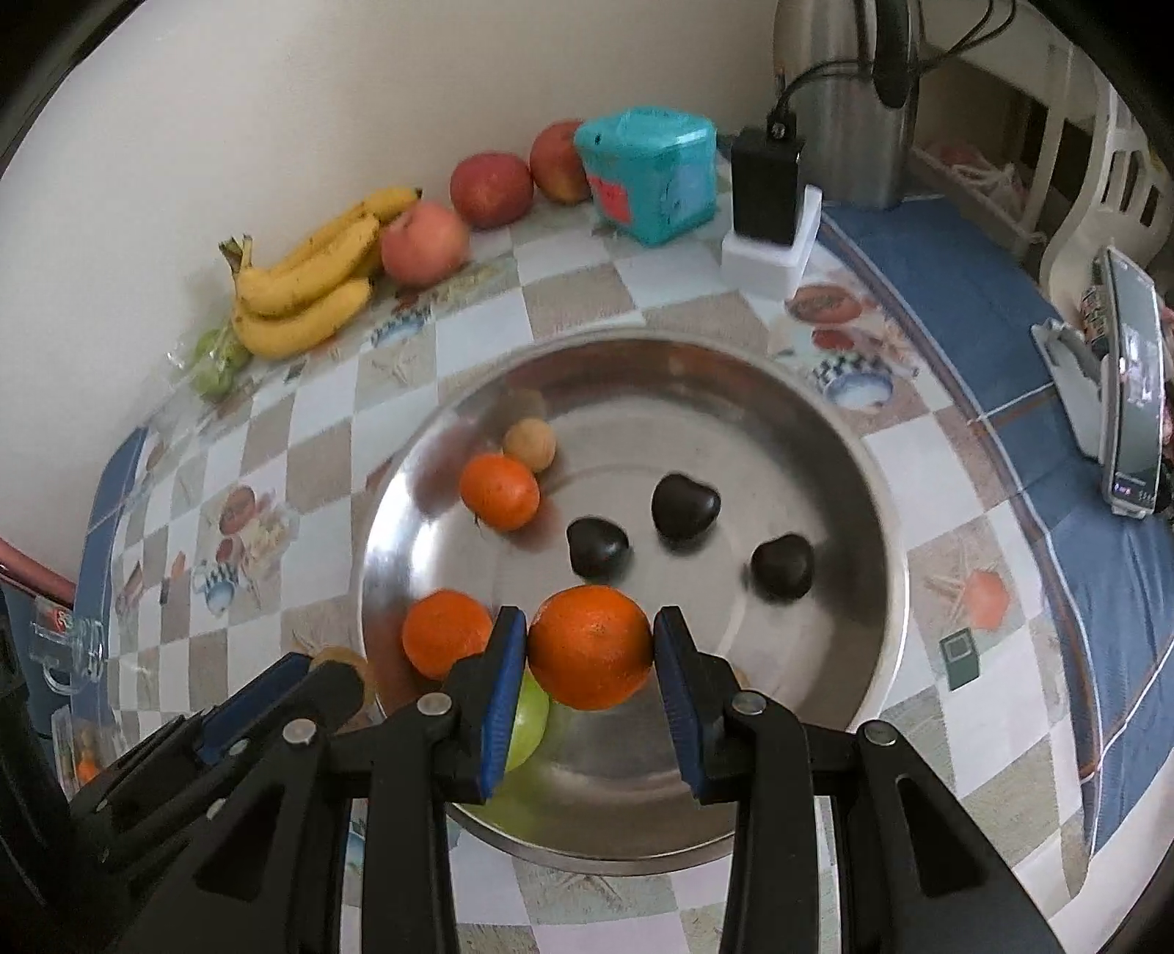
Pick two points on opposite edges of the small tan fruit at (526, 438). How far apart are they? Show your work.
Real size ≈ 2.6 cm
Endpoints: (510, 427), (555, 458)
Size in pixels = √((555 - 510)² + (458 - 427)²) = 55 px
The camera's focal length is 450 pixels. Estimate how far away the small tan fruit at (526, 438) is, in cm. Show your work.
Depth = focal length × real size / size in pixels = 450 × 2.6 / 55 = 21.3 cm
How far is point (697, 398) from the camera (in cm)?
20.7
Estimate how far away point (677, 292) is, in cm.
25.2
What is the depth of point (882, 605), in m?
0.13
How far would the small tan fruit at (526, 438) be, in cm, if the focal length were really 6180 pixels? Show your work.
Depth = focal length × real size / size in pixels = 6180 × 2.6 / 55 = 292.1 cm
